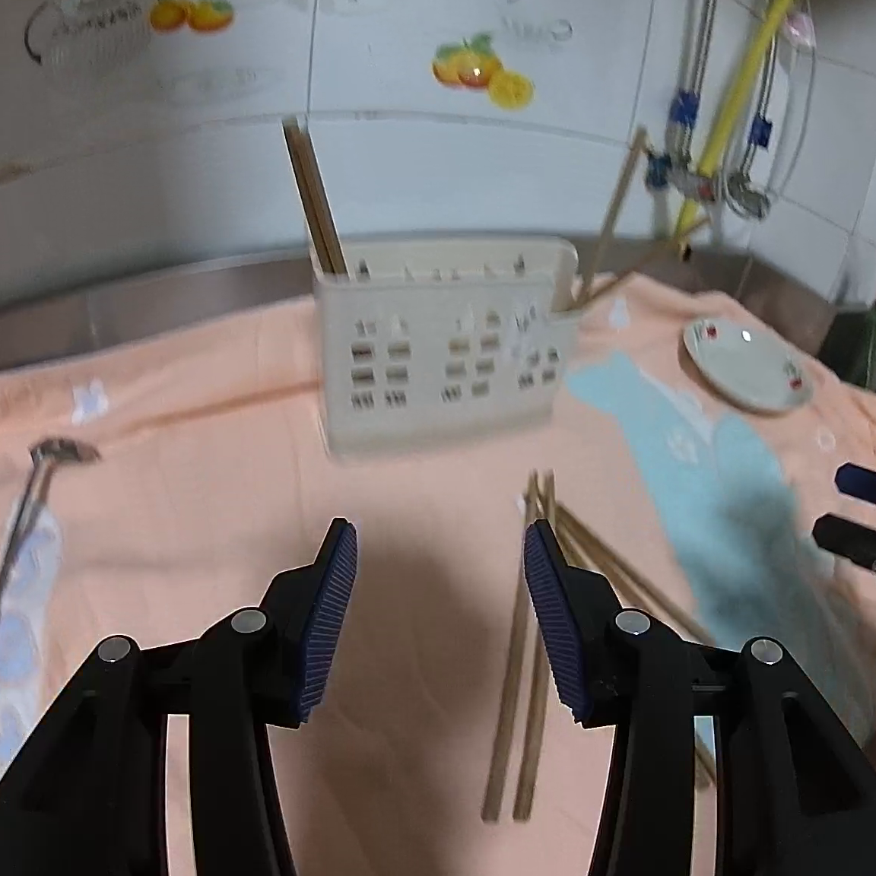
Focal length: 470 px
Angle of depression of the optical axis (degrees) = 43 degrees
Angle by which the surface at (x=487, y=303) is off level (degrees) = 87 degrees
